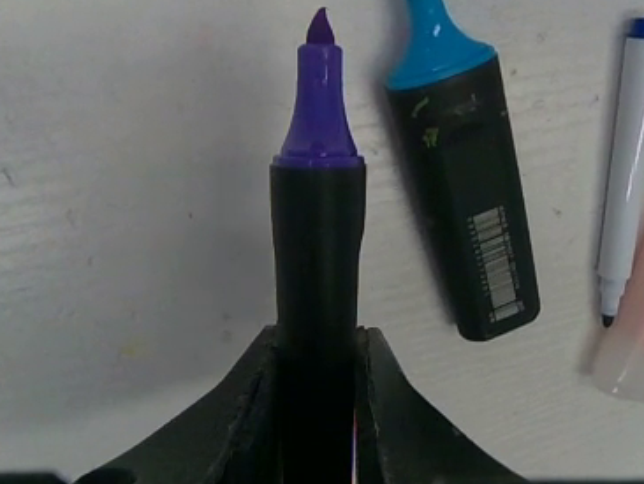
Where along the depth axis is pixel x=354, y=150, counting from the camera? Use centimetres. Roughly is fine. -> The depth is 11 centimetres.
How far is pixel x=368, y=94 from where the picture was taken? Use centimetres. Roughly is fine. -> Maybe 16 centimetres.
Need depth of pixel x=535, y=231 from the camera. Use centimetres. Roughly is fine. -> Around 19 centimetres.
